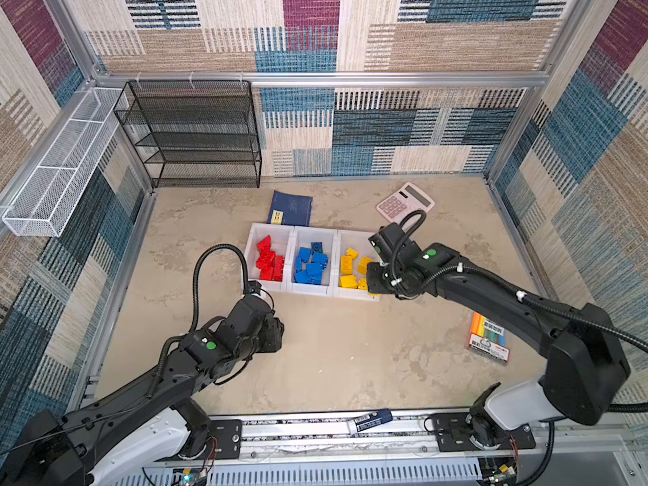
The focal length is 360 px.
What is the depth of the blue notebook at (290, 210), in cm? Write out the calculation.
True size ≈ 13.0 cm
Edges: (270, 206), (311, 213)
Size in pixels = √((311 − 270)² + (213 − 206)²) = 42 px
Distance = focal length × true size / size in pixels = 360 × 13.0 / 42 = 111.4 cm
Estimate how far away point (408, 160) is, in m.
1.228
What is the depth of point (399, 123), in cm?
111.3
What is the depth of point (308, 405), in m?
0.795
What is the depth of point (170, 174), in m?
1.228
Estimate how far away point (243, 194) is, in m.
1.184
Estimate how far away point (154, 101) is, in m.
1.025
